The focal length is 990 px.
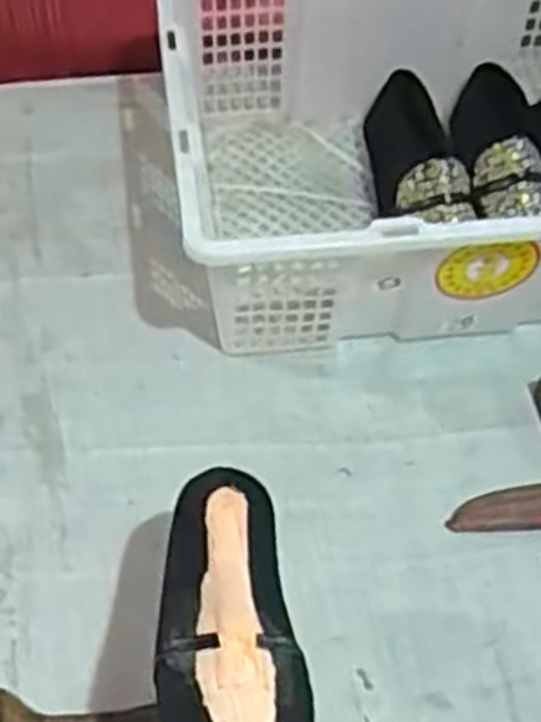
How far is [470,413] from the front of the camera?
84.3 centimetres

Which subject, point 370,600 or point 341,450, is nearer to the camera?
point 370,600

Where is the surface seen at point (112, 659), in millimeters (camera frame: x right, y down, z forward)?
(-114, 216, 696)

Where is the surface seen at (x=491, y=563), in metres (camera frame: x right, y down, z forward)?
(0.171, 0.157, 0.751)

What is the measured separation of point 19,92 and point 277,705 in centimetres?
76.7

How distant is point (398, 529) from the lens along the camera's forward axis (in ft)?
2.524

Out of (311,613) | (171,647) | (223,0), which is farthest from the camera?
(223,0)

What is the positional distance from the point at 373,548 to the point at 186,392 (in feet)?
0.688

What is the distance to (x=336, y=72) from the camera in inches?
39.97

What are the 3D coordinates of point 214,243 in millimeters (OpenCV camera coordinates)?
(-41, -83, 731)

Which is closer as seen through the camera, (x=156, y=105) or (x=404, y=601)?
(x=404, y=601)

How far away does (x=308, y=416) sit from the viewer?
32.79 inches

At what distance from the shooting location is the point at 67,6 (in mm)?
1129

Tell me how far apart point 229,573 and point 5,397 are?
1.098 feet

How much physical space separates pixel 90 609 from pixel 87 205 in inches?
16.72

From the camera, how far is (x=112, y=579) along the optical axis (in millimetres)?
730

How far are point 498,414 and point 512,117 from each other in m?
0.350

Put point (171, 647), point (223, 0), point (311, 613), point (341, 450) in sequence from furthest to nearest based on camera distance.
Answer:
point (223, 0) → point (341, 450) → point (311, 613) → point (171, 647)

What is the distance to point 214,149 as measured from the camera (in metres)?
1.017

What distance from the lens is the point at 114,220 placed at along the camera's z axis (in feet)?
3.168

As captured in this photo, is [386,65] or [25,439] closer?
[25,439]

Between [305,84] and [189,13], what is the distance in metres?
0.139

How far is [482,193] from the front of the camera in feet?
3.022
